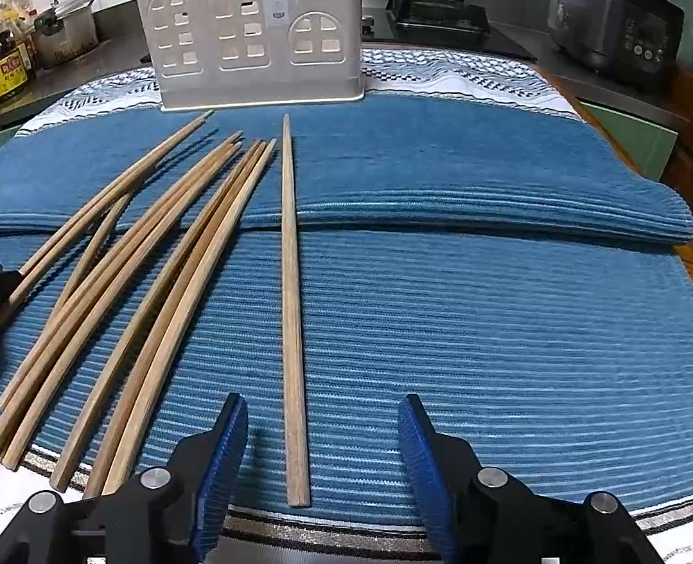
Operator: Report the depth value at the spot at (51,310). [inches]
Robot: 6.7 inches
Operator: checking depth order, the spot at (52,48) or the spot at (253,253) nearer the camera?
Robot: The spot at (253,253)
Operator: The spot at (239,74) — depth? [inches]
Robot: 11.6 inches
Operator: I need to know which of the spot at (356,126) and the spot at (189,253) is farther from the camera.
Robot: The spot at (356,126)
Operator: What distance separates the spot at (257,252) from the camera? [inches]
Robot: 7.8 inches
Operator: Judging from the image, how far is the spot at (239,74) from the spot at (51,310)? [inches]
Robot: 9.4 inches
